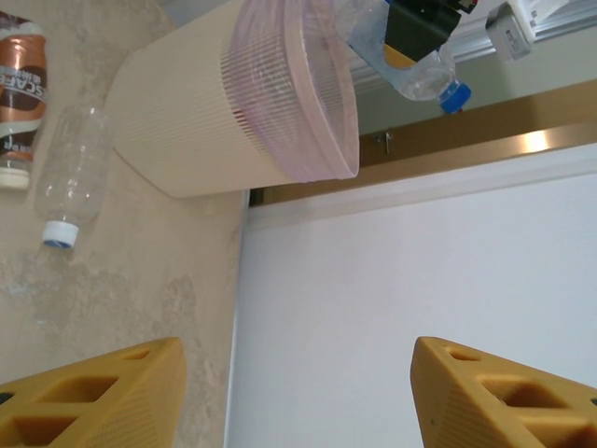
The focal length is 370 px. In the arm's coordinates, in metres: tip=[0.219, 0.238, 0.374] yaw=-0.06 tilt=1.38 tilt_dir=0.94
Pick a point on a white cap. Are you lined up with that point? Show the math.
White cap: pixel (61, 233)
Going straight down, the gripper lands: left of the picture
Error right in the picture ≈ 0.130 m
Error up in the picture ≈ 0.151 m
Picture right, in the arm's axes = (cos(yaw), sin(yaw)) = (cos(-0.06), sin(-0.06)) = (0.998, -0.060)
Picture up, in the arm's axes = (-sin(yaw), cos(yaw)) = (0.060, 0.998)
Move = error right · picture right + error up · picture up = 0.130 · (0.998, -0.060) + 0.151 · (0.060, 0.998) = (0.139, 0.143) m
New position = tip + move = (0.219, 0.238) + (0.139, 0.143) = (0.358, 0.381) m
Length of the move = √(0.139² + 0.143²) = 0.199 m
Lined up (within 0.02 m)? 0.199 ≥ 0.02, so no
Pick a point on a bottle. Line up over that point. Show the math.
Bottle: pixel (73, 181)
Going straight down, the gripper lands: left of the picture
Error right in the picture ≈ 0.123 m
Error up in the picture ≈ 0.209 m
Picture right, in the arm's axes = (cos(yaw), sin(yaw)) = (cos(-0.06), sin(-0.06)) = (0.998, -0.060)
Picture up, in the arm's axes = (-sin(yaw), cos(yaw)) = (0.060, 0.998)
Move = error right · picture right + error up · picture up = 0.123 · (0.998, -0.060) + 0.209 · (0.060, 0.998) = (0.135, 0.201) m
New position = tip + move = (0.219, 0.238) + (0.135, 0.201) = (0.354, 0.439) m
Length of the move = √(0.135² + 0.201²) = 0.242 m
Already lined up (within 0.02 m)? 0.242 ≥ 0.02, so no
